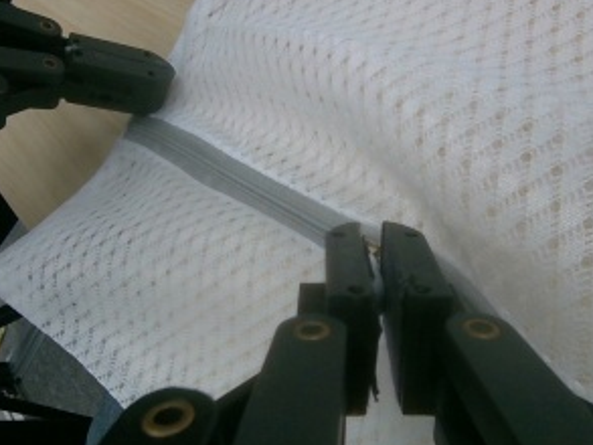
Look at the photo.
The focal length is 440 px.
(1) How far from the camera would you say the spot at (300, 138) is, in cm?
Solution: around 16.6cm
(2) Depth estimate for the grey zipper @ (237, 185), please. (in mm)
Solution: around 176mm
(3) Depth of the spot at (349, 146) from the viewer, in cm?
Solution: around 15.3cm
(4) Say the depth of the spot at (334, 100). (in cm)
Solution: around 15.4cm
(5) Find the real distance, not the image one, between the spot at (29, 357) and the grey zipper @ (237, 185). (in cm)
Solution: around 135.7cm
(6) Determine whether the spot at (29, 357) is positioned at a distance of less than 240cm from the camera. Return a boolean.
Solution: true
